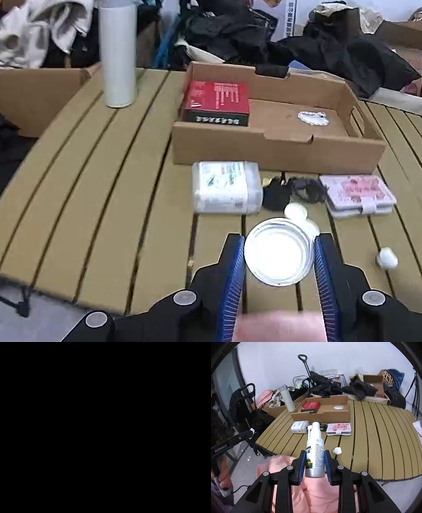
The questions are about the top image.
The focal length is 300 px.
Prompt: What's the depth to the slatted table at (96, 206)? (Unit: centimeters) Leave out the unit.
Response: 36.1

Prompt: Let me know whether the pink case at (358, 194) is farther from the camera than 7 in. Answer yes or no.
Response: Yes

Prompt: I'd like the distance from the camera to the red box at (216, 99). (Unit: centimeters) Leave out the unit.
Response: 49.0

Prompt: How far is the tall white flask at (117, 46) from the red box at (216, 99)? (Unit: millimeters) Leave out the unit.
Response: 195

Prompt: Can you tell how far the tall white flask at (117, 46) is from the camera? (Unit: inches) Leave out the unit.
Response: 17.7

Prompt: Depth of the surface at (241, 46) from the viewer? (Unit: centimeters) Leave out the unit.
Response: 72.3

